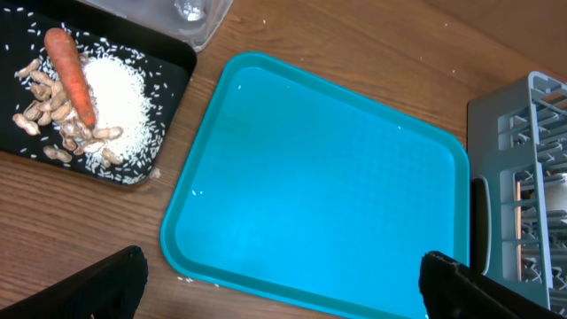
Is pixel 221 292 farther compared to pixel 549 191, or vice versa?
pixel 549 191

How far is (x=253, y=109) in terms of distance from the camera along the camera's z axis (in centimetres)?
39.2

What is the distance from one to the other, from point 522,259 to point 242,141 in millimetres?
392

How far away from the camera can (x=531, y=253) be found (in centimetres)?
36.2

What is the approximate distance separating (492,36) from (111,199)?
0.770 m

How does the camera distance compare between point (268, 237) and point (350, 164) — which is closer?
point (268, 237)

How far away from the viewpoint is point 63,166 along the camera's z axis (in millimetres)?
302

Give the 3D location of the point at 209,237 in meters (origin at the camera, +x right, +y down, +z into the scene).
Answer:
(-0.085, 0.088, 0.328)

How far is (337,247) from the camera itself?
14.58 inches

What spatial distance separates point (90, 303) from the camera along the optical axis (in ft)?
0.227

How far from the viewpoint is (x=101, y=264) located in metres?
0.077

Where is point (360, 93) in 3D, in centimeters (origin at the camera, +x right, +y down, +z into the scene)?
(12.1, -10.7, 46.1)

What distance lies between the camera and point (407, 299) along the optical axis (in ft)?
1.239

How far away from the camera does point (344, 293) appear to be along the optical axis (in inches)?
13.99

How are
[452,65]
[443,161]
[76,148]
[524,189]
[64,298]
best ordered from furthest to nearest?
[452,65] > [443,161] > [524,189] > [76,148] > [64,298]

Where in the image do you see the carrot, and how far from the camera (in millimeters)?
(68,75), 309 millimeters

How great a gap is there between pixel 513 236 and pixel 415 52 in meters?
0.341

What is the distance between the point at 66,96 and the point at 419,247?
487 millimetres
